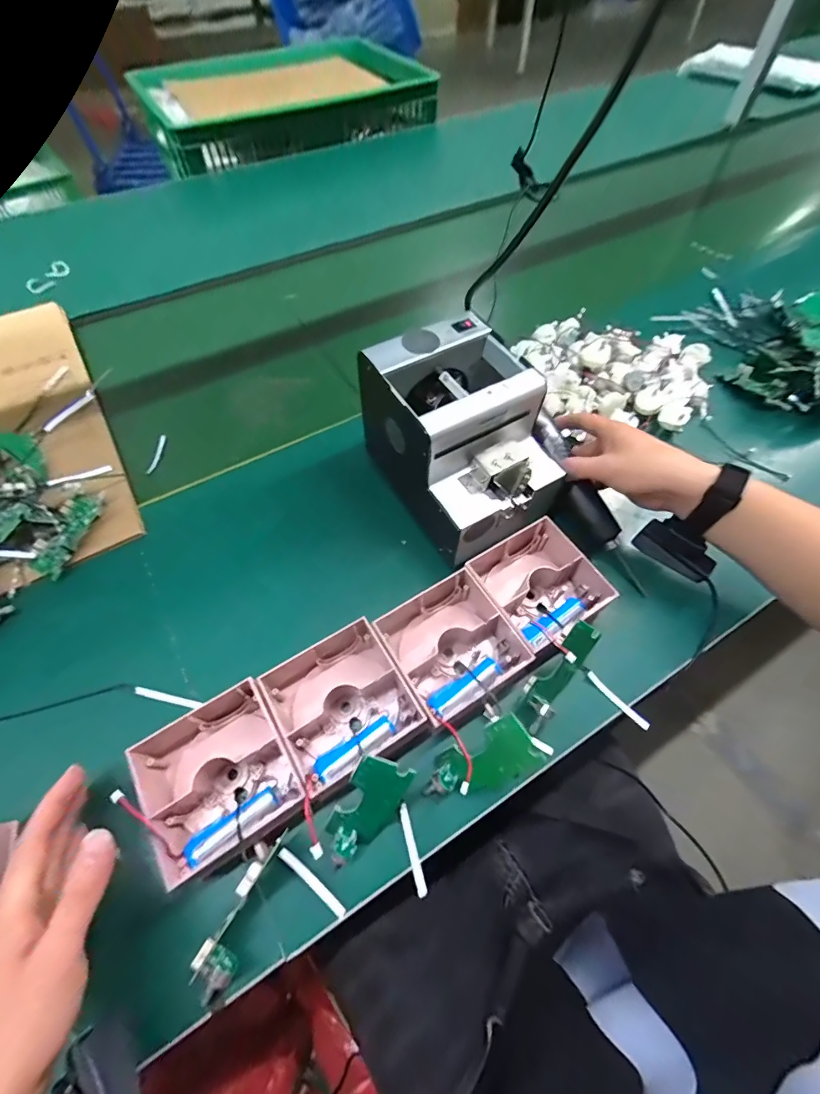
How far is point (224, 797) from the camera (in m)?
0.314
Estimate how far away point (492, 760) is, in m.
0.329
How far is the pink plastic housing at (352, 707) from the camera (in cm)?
36.6
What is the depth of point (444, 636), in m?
0.371
